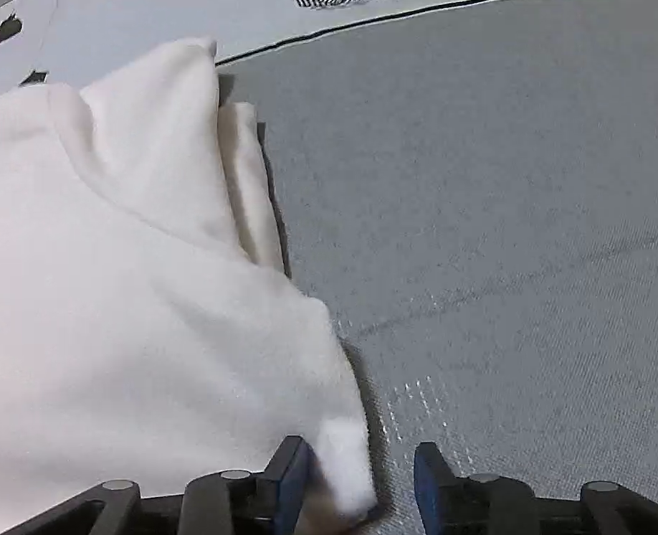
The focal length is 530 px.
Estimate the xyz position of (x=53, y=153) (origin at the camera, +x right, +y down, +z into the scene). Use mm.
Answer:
(-121, -53, 212)

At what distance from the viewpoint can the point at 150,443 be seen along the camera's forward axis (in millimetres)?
135

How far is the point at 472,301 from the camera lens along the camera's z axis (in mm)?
194

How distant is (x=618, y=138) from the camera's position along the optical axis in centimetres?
23.0

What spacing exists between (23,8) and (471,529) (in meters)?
0.597

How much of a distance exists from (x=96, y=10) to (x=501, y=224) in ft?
1.267

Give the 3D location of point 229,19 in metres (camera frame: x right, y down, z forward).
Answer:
(-0.069, -0.170, 0.336)

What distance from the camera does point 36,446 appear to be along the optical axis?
5.41 inches

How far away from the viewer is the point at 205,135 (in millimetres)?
209

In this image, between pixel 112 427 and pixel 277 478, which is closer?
pixel 277 478

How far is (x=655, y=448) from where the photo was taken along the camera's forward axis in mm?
151

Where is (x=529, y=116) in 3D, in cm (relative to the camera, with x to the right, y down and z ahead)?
(9.6, -7.6, 24.5)

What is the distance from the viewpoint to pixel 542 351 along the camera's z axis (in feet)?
0.586

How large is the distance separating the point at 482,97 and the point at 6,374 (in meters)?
0.243

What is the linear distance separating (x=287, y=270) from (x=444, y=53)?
0.159 m

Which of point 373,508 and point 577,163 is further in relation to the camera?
point 577,163

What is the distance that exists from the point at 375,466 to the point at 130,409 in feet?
0.262

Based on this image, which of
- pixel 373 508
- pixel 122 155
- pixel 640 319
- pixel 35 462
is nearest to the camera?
pixel 35 462

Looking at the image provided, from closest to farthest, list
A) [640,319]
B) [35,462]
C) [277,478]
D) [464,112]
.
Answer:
[277,478], [35,462], [640,319], [464,112]

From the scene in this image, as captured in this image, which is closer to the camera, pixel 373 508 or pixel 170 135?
pixel 373 508

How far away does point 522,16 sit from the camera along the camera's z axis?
0.294m

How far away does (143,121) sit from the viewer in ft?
0.712
